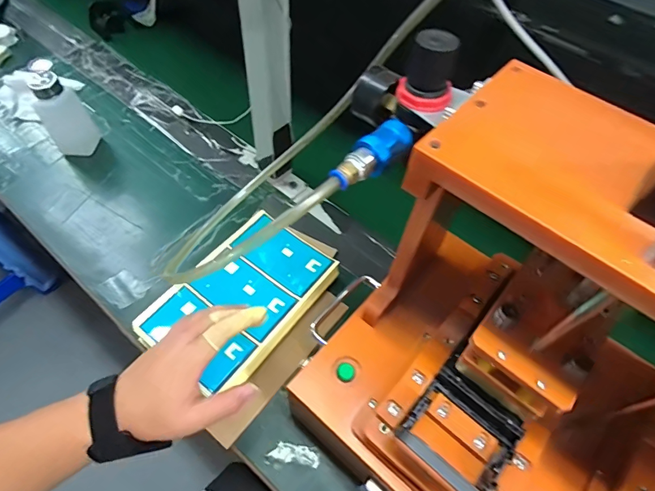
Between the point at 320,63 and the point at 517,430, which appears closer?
the point at 517,430

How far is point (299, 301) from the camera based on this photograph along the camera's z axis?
1.689ft

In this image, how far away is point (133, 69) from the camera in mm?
870

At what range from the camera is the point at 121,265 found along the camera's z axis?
0.59 metres

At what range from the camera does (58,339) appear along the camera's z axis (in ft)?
4.55

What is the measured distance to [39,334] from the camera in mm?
1376

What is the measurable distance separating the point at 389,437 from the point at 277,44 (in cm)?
45.5

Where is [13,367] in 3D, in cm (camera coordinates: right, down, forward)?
(-105.6, 41.2, 136.3)

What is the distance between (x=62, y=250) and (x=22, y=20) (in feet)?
2.41

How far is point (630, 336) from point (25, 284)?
1.50 meters

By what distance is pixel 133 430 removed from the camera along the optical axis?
1.143ft

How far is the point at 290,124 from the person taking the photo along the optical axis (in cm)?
59.9

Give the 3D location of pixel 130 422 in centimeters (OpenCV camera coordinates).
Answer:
(-16.9, 15.2, 34.9)

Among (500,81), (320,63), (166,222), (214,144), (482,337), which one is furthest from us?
(214,144)

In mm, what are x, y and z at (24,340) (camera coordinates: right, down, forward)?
(-1020, 321, 1363)

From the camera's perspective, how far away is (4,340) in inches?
53.17

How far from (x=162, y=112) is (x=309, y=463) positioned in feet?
2.19

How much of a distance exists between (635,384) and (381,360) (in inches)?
8.49

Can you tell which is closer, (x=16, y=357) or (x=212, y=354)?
(x=212, y=354)

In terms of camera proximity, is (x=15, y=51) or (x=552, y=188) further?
(x=15, y=51)

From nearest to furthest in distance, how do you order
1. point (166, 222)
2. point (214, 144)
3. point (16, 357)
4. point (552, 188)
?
point (552, 188)
point (166, 222)
point (214, 144)
point (16, 357)

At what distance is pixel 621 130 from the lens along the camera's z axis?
0.24m

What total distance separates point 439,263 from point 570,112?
9.24 inches
